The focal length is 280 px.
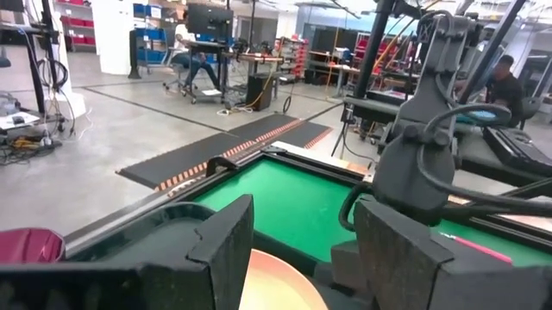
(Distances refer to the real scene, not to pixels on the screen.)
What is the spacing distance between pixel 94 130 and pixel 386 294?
12.761 ft

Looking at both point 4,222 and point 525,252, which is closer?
point 525,252

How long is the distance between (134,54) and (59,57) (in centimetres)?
271.4

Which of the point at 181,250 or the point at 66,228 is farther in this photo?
the point at 66,228

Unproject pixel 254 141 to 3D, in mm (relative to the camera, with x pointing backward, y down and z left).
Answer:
(-3566, -206, 312)

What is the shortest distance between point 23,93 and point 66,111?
2.728ft

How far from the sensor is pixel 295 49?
223.00 inches

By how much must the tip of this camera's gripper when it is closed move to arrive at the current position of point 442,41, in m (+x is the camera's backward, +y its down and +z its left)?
(-0.239, -0.166, -0.197)

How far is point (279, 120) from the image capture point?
4585 mm

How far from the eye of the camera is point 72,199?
204.6 cm

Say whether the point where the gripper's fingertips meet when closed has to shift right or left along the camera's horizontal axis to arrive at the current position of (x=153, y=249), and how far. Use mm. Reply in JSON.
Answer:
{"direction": "left", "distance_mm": 225}

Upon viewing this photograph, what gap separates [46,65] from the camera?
301.4 cm

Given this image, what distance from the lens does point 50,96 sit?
3.107 metres

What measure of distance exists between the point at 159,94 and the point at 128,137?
7.210 ft

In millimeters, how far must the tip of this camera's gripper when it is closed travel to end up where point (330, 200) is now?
612

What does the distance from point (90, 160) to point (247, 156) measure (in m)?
2.432

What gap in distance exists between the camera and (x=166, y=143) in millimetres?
3172

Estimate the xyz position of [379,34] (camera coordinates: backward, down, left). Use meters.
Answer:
(-1.089, -0.486, -0.394)

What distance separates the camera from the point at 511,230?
63.5cm

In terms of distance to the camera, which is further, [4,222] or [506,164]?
[4,222]

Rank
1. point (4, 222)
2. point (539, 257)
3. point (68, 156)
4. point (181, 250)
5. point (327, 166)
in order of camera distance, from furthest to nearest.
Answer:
1. point (68, 156)
2. point (4, 222)
3. point (327, 166)
4. point (539, 257)
5. point (181, 250)

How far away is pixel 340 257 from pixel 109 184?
8.132 ft

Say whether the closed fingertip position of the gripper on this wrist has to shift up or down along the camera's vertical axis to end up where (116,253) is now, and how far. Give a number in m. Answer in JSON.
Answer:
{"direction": "down", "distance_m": 0.137}

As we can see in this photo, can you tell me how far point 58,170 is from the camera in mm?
2381

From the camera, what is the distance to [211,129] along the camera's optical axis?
3.792m

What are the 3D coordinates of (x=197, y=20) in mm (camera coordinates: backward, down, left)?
(-4421, -2195, 1284)

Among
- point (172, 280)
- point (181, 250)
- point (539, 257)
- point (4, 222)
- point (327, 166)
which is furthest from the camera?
point (4, 222)
